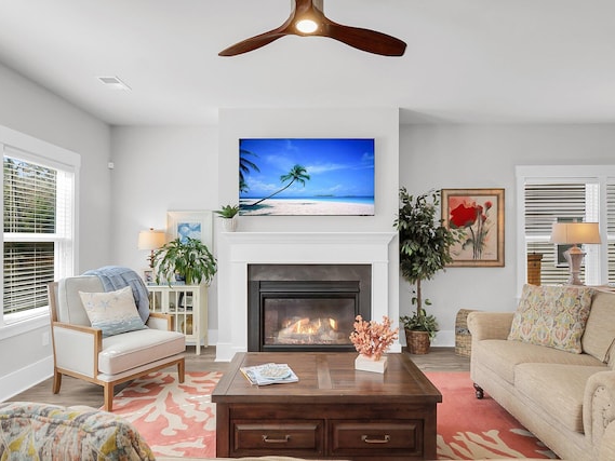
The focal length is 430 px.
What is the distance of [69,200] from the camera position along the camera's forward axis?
4.35 meters

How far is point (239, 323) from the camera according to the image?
172 inches

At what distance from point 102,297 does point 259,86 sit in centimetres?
224

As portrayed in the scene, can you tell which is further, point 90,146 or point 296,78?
point 90,146

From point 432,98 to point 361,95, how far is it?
2.27 ft

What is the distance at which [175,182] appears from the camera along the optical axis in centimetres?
511

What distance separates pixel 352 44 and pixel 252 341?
3.11 metres

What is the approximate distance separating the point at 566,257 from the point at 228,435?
381cm

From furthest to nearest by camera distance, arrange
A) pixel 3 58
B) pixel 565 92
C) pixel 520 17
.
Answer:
pixel 565 92
pixel 3 58
pixel 520 17

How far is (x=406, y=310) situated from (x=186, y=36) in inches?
144

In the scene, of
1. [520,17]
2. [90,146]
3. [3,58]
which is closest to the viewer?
[520,17]

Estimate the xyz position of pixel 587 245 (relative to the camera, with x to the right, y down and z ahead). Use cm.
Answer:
(331, 18, 507)

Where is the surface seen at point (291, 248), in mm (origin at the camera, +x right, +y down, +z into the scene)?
(-166, 188, 4358)

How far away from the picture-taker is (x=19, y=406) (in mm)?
751

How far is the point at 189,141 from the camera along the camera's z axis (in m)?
5.13

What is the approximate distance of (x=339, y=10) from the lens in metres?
2.53

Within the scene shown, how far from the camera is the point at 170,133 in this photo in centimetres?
512

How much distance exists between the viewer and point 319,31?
6.83ft

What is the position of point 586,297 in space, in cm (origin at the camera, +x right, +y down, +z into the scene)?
(192, 46, 294)

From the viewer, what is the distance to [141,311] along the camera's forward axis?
3.77 meters

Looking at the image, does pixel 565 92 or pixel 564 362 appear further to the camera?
pixel 565 92

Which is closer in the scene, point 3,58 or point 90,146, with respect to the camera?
point 3,58

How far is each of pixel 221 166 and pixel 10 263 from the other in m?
2.05
